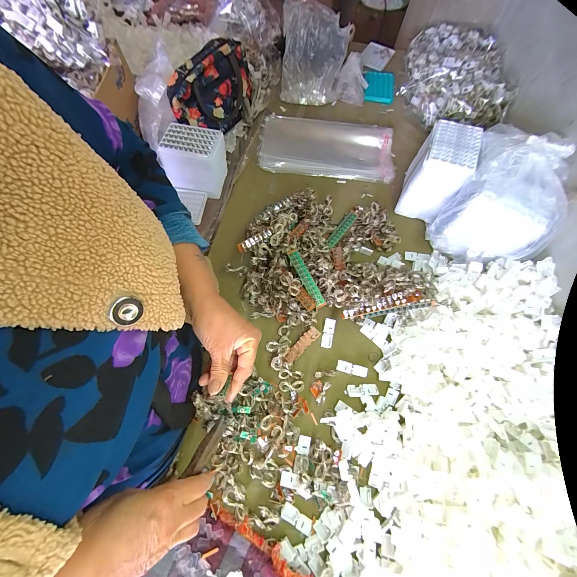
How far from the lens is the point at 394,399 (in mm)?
467

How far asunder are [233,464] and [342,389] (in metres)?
0.217

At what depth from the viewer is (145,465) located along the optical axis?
303 millimetres

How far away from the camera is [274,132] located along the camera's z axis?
696mm

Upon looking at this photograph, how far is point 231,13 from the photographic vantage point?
2.860 ft

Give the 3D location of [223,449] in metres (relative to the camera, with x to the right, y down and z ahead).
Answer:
(-0.106, 0.259, 0.419)

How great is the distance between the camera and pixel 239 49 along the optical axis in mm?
645

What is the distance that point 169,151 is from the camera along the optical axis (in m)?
0.587

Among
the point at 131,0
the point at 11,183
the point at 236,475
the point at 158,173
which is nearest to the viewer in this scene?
the point at 11,183

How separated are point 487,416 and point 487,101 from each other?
71.9 cm

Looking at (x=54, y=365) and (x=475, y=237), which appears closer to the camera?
(x=54, y=365)

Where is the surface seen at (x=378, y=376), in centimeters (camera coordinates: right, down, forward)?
(16.7, 16.2, 47.9)

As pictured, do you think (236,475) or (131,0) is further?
(131,0)

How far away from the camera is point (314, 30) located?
64.6 cm

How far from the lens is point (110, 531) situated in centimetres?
21.6

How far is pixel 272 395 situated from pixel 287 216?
1.121ft

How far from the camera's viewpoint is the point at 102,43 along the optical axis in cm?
56.7

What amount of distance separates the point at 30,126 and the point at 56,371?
0.156m

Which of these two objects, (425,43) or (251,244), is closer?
(251,244)

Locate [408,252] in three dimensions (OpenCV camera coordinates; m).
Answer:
(0.267, -0.081, 0.575)

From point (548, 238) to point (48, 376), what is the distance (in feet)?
2.228

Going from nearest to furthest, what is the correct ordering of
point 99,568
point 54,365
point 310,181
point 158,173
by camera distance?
point 54,365 < point 99,568 < point 158,173 < point 310,181

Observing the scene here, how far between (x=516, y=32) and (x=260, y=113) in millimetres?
731
